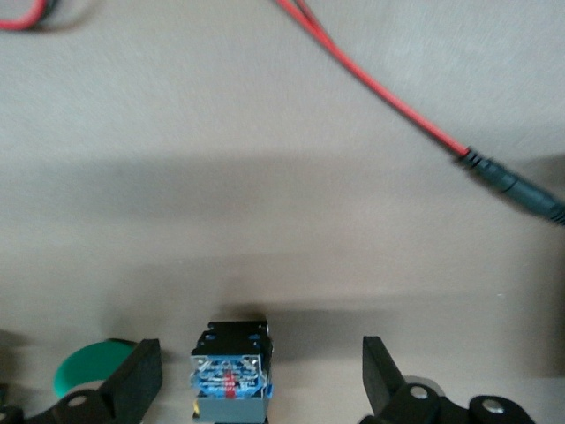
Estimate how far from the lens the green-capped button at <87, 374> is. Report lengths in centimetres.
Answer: About 16.9 centimetres.
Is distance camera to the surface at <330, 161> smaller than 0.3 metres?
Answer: Yep.
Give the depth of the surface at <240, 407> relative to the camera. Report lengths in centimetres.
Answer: About 16.4 centimetres.
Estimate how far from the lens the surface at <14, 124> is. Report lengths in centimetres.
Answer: About 16.3 centimetres.
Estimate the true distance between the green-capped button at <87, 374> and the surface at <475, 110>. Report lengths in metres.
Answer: About 0.220 metres.
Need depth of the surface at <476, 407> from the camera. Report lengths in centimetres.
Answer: About 9.6 centimetres.
